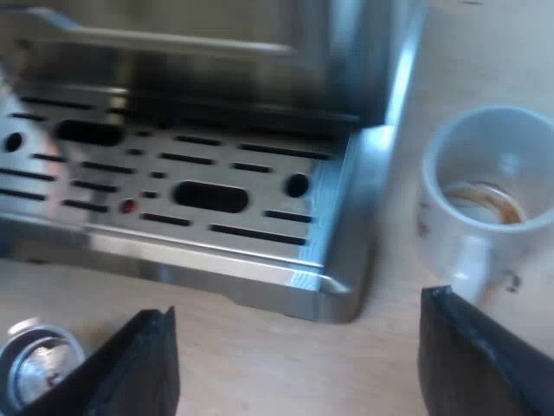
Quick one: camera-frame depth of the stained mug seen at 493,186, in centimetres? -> About 36.9 cm.
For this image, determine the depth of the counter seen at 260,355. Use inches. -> Estimated at 14.2 in.
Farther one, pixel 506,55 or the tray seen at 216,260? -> Pixel 506,55 is farther.
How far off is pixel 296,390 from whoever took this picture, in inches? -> I'd say 13.7 in.
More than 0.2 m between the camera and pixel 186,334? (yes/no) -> yes
